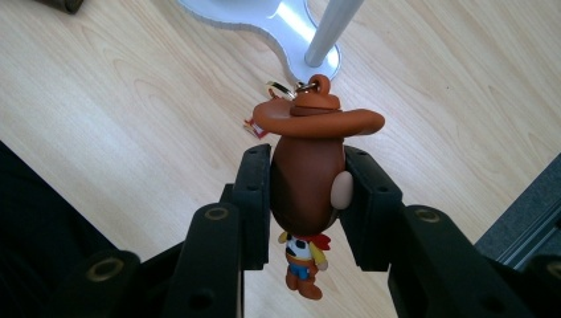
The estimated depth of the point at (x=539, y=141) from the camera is 345 millimeters.
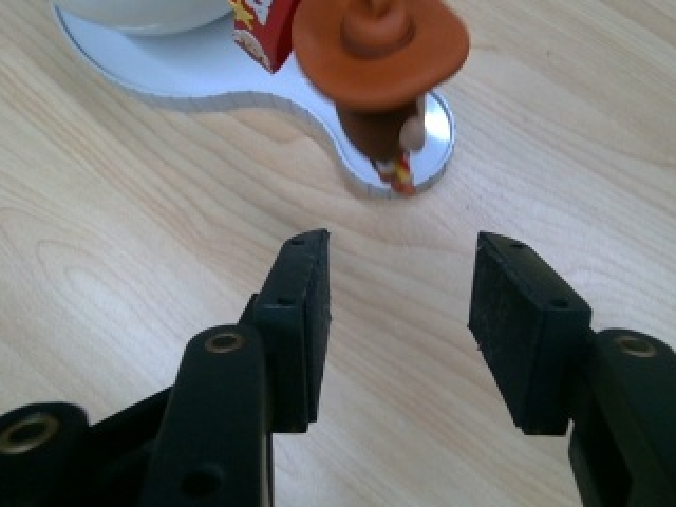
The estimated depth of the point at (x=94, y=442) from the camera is 62 millimeters.
